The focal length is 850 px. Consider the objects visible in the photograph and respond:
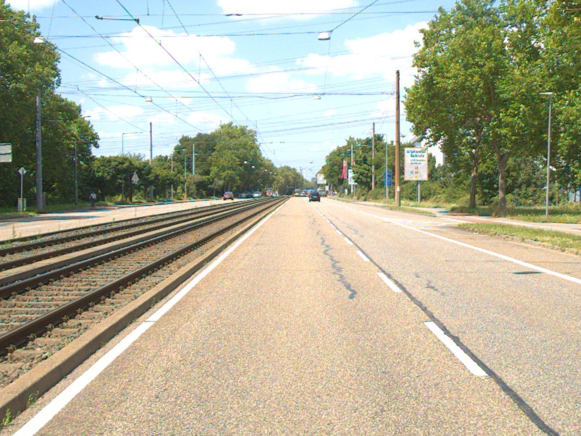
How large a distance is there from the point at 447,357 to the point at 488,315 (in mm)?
2906

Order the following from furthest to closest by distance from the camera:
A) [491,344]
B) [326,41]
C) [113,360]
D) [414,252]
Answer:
[326,41]
[414,252]
[491,344]
[113,360]

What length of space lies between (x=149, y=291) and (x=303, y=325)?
4.22m

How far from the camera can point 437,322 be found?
1003 cm

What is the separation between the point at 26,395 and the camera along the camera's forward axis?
19.4ft

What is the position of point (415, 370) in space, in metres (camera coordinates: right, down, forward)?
(1.09, 1.27, 7.41)

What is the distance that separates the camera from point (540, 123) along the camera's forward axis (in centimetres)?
4877

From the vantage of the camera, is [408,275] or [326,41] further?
[326,41]

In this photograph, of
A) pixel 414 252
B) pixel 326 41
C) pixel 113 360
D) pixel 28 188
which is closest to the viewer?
pixel 113 360

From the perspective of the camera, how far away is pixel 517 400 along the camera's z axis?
642 centimetres

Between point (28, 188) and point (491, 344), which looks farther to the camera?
point (28, 188)

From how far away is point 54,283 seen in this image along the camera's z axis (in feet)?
49.8

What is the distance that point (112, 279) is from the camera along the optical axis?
1612cm

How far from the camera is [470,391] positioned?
654 cm

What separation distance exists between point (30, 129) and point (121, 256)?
58.4 m

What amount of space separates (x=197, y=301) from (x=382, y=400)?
5.77 m

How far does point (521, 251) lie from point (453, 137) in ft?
129

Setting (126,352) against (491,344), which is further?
(491,344)

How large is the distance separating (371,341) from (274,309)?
2.41 meters

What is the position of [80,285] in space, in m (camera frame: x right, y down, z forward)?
(-3.69, 1.13, 15.12)

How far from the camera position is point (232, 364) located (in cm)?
765

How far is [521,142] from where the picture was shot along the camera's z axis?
5386 centimetres

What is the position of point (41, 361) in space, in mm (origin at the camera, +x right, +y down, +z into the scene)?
(-2244, 1228, 7775)
